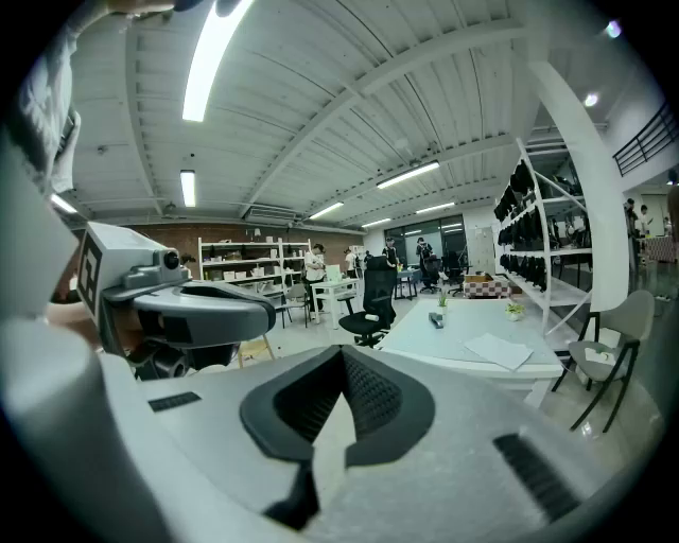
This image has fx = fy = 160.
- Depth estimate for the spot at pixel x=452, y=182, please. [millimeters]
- 3396mm
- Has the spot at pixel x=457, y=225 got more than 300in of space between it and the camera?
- nope
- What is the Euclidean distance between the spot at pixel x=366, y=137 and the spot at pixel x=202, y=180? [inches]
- 119.8in
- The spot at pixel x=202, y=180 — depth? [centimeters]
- 224.6cm
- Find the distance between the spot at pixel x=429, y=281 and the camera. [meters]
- 4.404m
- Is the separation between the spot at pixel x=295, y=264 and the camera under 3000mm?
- nope
